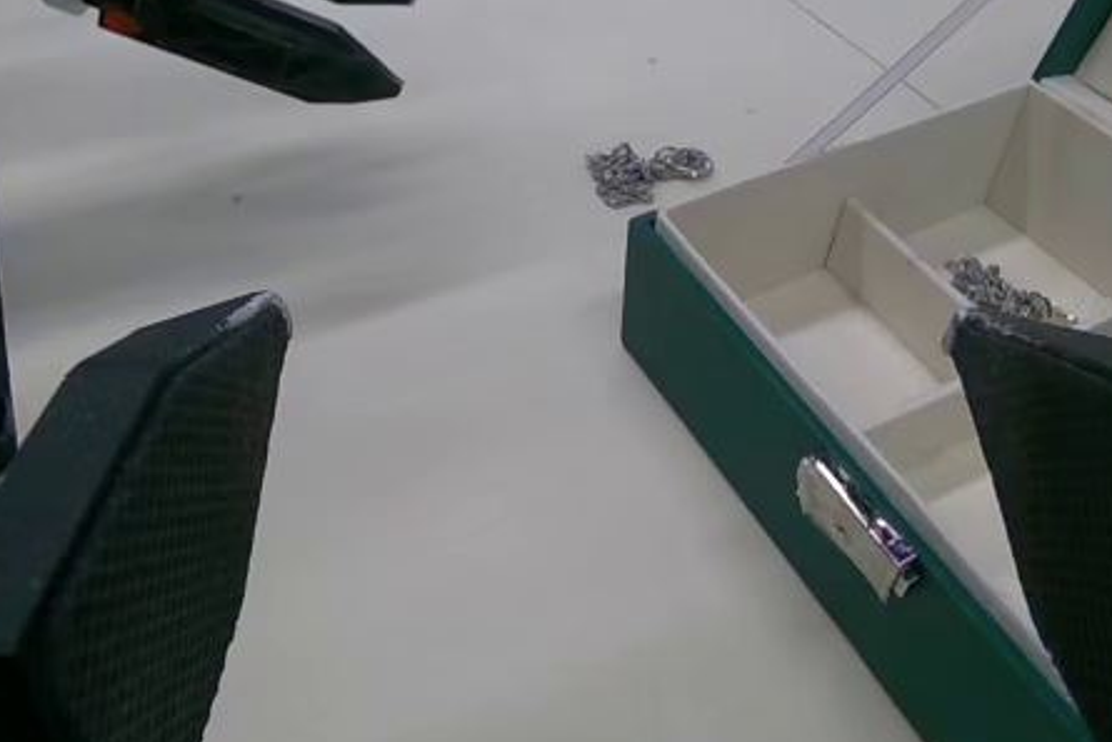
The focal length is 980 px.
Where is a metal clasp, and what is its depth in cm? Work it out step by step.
Location: (860, 528)
Opposite edges: (800, 465), (909, 588)
Apparent size = sqrt((909 - 800)**2 + (588 - 465)**2) = 164 px
Real size ~ 3.7 cm
Depth = focal length * real size / apparent size = 980 * 3.7 / 164 = 22.1 cm
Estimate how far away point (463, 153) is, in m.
0.411
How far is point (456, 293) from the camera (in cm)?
35.2
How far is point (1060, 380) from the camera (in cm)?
8.3
